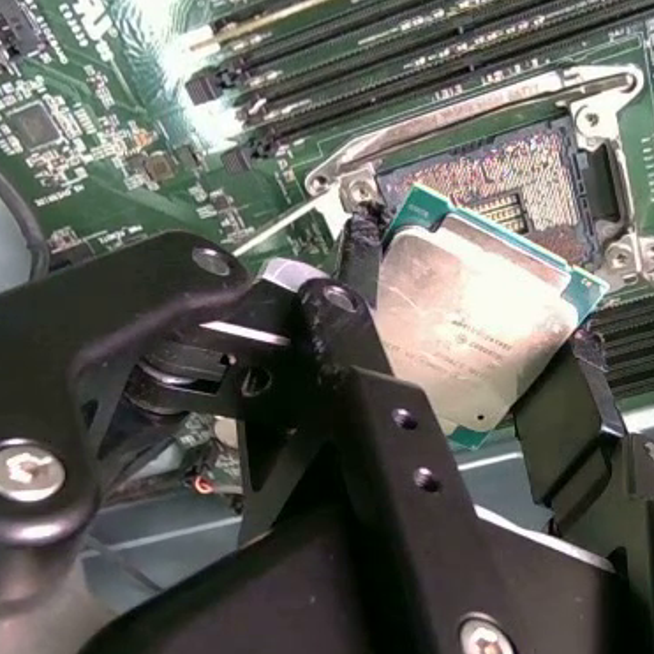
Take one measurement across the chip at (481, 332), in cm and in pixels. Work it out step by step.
Real size ≈ 3.9 cm
Opposite edges: (379, 276), (543, 367)
Apparent size = √((543 − 379)² + (367 − 276)²) = 188 px
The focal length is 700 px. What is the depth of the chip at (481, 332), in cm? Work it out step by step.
Distance = focal length × real size / apparent size = 700 × 3.9 / 188 = 14.5 cm
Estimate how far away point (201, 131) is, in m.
0.21
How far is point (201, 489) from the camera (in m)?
0.26
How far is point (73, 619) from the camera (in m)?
0.06
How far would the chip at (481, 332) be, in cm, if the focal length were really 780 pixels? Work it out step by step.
Distance = focal length × real size / apparent size = 780 × 3.9 / 188 = 16.2 cm
